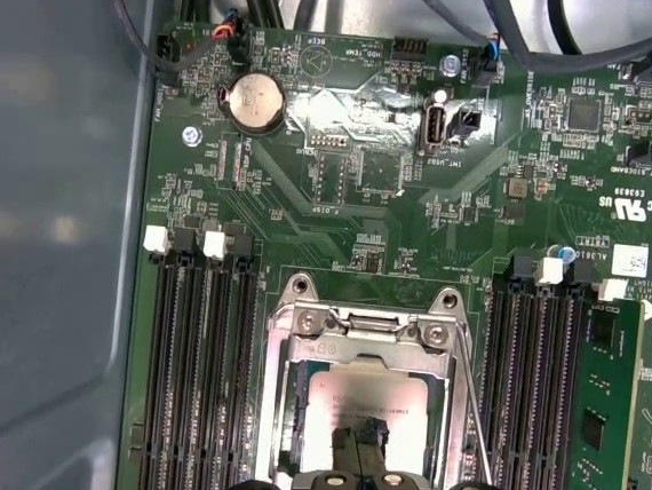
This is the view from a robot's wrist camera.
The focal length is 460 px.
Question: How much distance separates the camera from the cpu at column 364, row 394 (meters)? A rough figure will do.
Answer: 0.16

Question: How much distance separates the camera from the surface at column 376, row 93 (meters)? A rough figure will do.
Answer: 0.17

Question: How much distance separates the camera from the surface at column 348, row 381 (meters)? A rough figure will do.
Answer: 0.16

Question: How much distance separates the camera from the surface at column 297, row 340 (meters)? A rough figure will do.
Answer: 0.17

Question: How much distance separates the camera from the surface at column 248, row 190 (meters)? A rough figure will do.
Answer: 0.17

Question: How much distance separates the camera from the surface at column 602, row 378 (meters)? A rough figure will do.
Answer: 0.15

